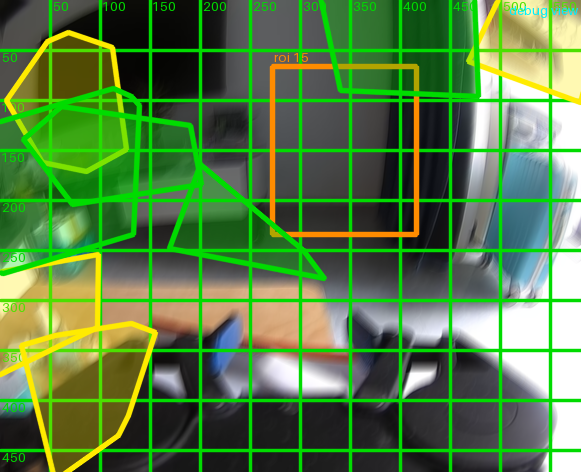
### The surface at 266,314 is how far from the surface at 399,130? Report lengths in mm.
1217

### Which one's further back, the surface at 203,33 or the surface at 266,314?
surface at 203,33

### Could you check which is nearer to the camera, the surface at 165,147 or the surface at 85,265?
surface at 85,265

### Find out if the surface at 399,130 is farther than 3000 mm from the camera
No.

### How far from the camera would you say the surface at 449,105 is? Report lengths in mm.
747

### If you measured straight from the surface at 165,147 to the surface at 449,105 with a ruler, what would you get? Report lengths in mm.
1412

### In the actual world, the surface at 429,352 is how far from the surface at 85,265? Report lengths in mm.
1498

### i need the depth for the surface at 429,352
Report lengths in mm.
83

